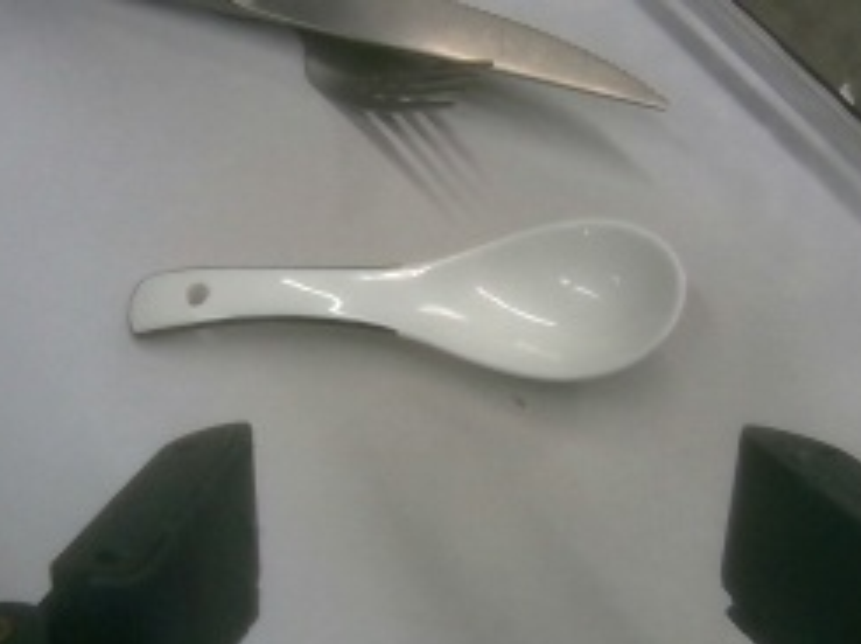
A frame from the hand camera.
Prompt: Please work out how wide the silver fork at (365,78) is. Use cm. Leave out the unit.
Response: 1.8

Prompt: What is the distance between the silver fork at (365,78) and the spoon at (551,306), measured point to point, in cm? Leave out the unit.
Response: 8.8

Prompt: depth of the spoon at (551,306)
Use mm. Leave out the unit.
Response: 197

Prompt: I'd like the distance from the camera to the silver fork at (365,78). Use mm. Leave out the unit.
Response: 220

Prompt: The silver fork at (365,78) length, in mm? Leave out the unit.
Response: 46

